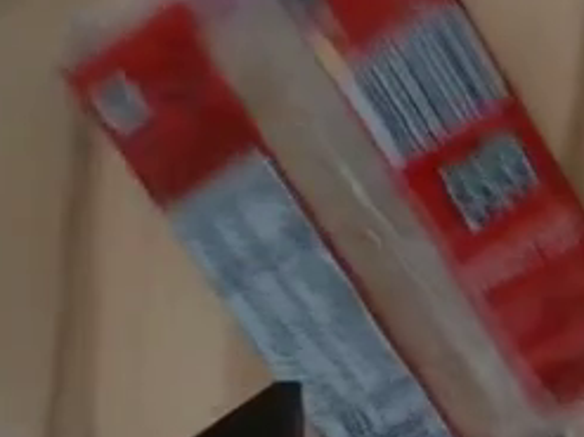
From where the picture was taken, the surface at 485,414 is about 22cm away.
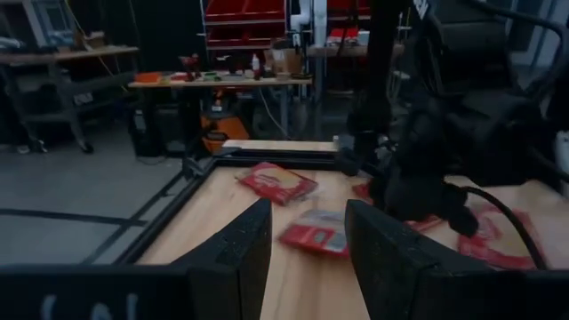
From where the picture was taken, the surface at 253,59 is about 288cm away.
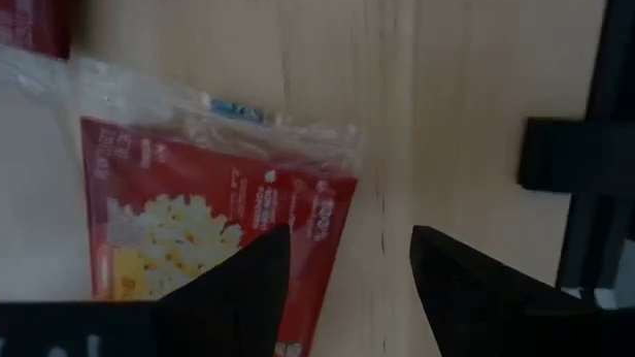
From where the picture was taken, the surface at 385,326 is about 15cm away.
